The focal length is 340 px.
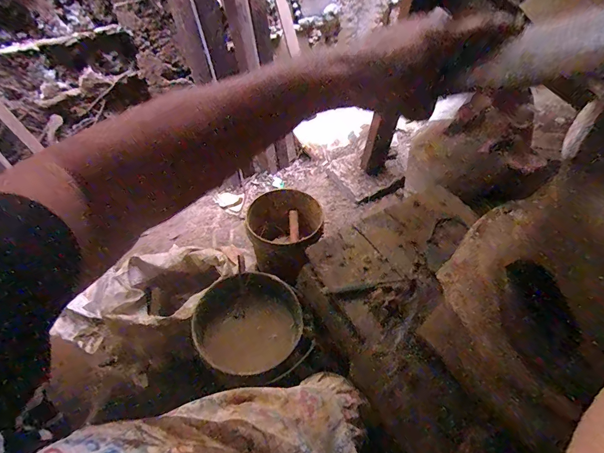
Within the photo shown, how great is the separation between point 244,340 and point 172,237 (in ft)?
3.051

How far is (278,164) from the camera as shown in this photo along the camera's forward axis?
1.878 m

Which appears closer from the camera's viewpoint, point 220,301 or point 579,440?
point 579,440

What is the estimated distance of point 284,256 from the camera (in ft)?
2.919

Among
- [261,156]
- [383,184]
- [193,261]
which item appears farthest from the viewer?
[261,156]

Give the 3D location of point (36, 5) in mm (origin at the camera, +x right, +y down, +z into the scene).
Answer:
(-1105, -922, 1409)

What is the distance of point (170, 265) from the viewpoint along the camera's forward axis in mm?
897

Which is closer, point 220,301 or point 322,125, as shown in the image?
point 220,301

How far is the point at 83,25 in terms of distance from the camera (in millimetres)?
1534

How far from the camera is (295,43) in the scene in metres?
2.054

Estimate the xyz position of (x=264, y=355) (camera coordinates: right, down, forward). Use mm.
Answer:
(-75, 256, 684)

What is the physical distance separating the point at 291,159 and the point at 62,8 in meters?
1.222

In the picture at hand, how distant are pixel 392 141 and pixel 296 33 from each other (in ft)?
3.185

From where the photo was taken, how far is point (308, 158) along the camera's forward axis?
1937mm

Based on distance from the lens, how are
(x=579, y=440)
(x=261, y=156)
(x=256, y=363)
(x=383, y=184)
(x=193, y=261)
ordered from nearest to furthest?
(x=579, y=440), (x=256, y=363), (x=193, y=261), (x=383, y=184), (x=261, y=156)

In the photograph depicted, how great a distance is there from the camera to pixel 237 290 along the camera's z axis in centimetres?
71.1

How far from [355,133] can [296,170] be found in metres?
0.371

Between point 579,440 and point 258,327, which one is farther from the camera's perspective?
point 258,327

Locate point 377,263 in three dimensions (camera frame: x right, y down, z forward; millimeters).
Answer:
(144, 70, 659)

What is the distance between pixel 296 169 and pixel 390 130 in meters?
0.555

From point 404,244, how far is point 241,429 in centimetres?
47.2

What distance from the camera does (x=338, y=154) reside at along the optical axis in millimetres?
1785

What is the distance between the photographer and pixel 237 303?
707 millimetres
